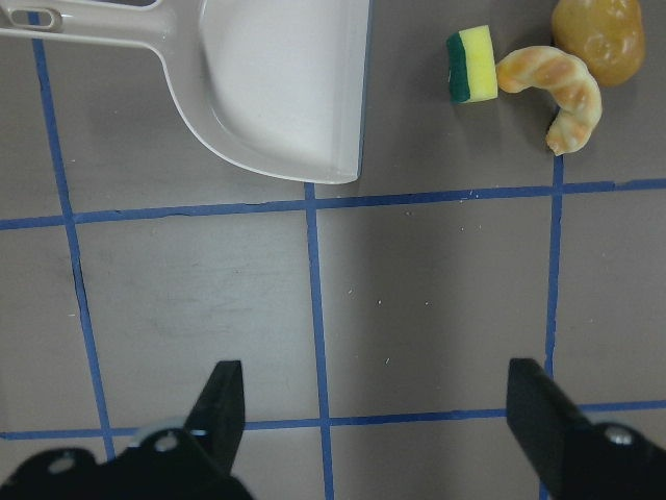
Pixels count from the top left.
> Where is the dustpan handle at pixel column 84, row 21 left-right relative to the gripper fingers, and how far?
Left by 21.1 centimeters
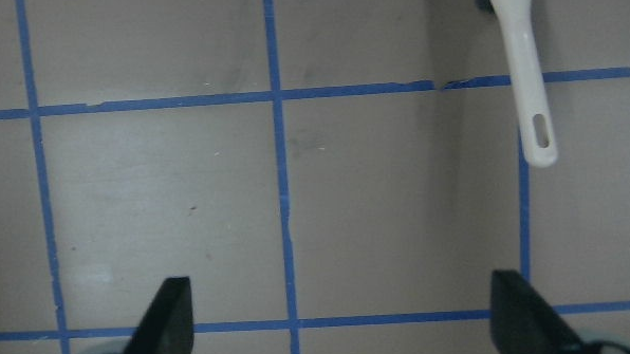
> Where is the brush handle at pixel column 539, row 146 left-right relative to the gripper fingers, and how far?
Right by 17.6 centimeters
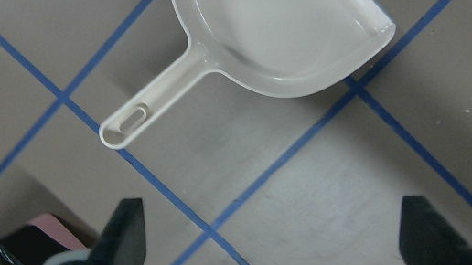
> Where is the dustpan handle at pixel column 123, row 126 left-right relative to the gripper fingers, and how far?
Left by 13.1 centimeters
